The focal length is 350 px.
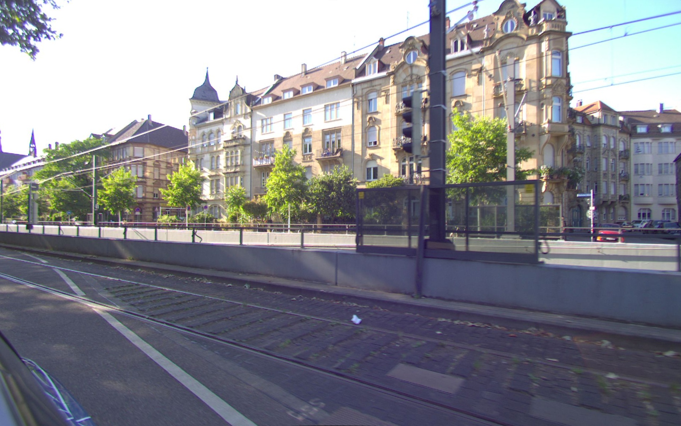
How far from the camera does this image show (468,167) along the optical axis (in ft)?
67.2

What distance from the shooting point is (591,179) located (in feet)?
188

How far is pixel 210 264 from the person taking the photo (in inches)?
363

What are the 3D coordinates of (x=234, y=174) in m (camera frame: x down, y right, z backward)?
(-4.94, -13.58, -47.89)

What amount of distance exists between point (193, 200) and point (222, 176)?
1237 cm

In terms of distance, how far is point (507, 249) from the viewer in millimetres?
5188

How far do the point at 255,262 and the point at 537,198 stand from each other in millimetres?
5880

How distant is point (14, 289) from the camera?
7719 millimetres

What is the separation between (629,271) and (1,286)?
11.8 meters

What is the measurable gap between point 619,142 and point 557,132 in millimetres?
45639

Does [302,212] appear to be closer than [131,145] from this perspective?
Yes

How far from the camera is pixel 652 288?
431 cm

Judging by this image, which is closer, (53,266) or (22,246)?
(53,266)

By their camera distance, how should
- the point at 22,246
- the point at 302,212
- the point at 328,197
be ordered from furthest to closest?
the point at 302,212
the point at 328,197
the point at 22,246

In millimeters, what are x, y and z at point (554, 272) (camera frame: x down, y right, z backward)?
(824, 3040, -4910)

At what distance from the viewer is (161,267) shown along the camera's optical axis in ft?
32.5

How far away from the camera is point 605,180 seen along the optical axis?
57.0 metres

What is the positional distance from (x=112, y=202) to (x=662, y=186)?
86.7m

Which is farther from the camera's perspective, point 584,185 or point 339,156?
point 584,185

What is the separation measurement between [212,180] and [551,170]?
140 ft

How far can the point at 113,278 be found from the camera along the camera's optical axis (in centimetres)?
917

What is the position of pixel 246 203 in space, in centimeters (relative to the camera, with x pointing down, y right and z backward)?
(-87, -1020, -4074)

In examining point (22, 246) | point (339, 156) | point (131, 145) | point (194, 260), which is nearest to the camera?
point (194, 260)
